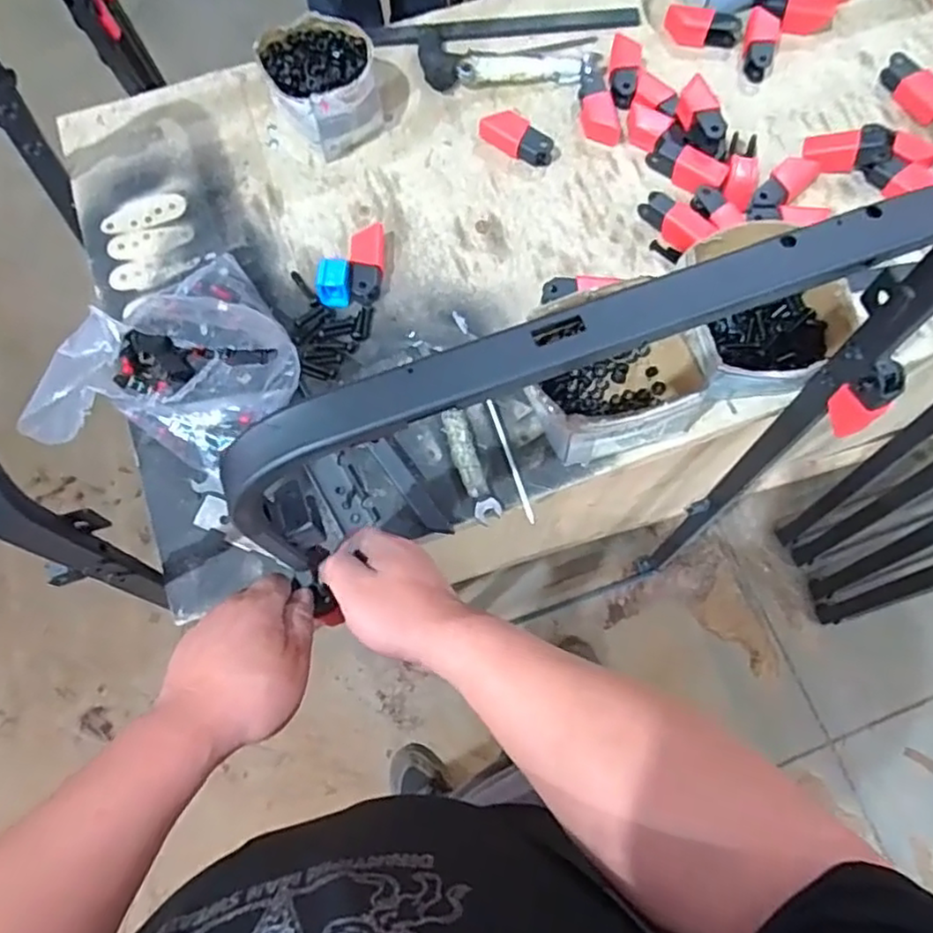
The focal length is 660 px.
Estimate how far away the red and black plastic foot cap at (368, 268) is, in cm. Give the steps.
Edge pixels: (369, 225), (369, 305)
True span across the view ≈ 8.7 cm
Span in pixels = 305 - 225 = 80 px
Depth = focal length × true span / span in pixels = 660 × 8.7 / 80 = 71.8 cm
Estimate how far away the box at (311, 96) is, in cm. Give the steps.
Edge pixels: (301, 18), (355, 146)
True span across the view ≈ 15.7 cm
Span in pixels = √((355 - 301)² + (146 - 18)²) = 139 px
Depth = focal length × true span / span in pixels = 660 × 15.7 / 139 = 74.5 cm
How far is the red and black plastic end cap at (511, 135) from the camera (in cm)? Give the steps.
Edge pixels: (482, 117), (552, 159)
True span across the view ≈ 9.4 cm
Span in pixels = √((552 - 482)² + (159 - 117)²) = 82 px
Depth = focal length × true span / span in pixels = 660 × 9.4 / 82 = 75.7 cm
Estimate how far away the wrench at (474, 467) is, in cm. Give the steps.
Edge pixels: (445, 411), (487, 523)
True span across the view ≈ 11.8 cm
Span in pixels = √((487 - 445)² + (523 - 411)²) = 120 px
Depth = focal length × true span / span in pixels = 660 × 11.8 / 120 = 64.9 cm
